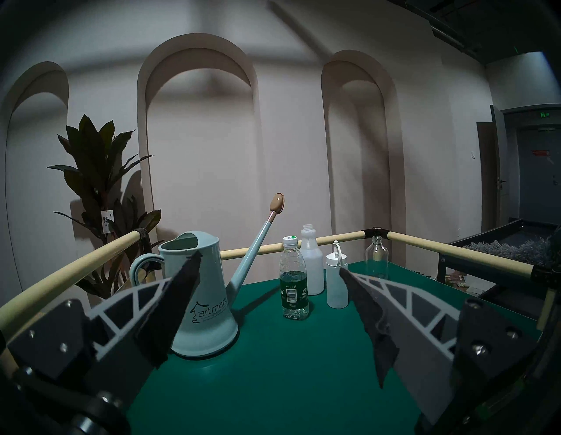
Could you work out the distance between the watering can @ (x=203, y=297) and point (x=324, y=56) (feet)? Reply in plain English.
I'd say 6.4 feet.
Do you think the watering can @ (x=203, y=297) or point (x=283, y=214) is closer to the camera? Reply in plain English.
Closer: the watering can @ (x=203, y=297)
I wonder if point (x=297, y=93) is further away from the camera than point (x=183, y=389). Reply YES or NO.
YES
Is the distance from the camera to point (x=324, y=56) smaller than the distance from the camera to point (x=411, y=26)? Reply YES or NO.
YES
